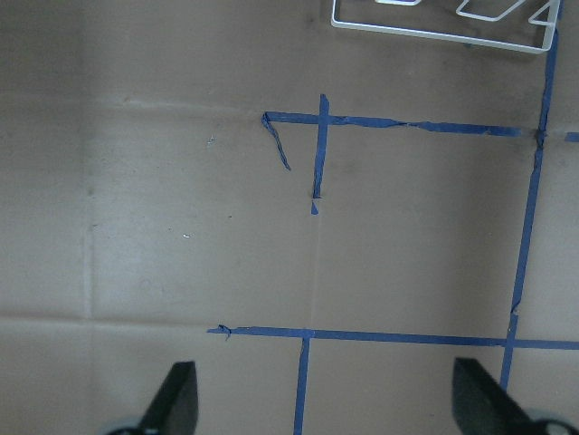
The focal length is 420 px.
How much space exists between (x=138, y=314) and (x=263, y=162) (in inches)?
8.73

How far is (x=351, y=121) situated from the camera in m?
0.449

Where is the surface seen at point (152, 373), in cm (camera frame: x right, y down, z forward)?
(-16.1, 18.1, 48.7)

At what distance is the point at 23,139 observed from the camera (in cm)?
44.1

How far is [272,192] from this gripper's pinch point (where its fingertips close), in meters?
0.311

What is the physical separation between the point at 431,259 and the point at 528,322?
14.0cm

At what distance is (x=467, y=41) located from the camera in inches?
17.16

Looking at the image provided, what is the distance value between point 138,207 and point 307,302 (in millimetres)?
213

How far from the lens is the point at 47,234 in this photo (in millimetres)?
457

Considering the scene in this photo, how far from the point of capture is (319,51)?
17.19 inches

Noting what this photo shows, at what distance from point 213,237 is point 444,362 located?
30.5 cm

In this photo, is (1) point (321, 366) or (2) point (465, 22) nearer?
(2) point (465, 22)

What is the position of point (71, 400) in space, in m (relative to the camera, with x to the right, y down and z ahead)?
(-0.256, 0.213, 0.489)

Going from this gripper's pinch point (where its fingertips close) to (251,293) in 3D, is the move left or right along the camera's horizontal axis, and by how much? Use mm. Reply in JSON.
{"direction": "left", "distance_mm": 56}

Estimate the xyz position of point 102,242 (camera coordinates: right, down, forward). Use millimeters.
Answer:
(-206, 27, 460)

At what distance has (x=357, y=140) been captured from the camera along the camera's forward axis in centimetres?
45.2

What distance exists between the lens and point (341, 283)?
0.476 meters

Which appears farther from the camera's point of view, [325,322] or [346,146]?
[325,322]

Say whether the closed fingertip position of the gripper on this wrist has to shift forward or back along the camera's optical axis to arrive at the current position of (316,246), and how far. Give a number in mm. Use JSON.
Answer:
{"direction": "forward", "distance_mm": 309}

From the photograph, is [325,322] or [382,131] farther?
[325,322]

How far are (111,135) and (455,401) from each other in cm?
41.5

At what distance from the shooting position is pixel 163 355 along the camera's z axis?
483mm

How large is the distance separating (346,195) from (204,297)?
0.645 ft

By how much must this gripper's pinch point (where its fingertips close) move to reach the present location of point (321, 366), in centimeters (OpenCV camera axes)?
(2.3, 11.6, 33.1)

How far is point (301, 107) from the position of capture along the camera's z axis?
1.459 feet
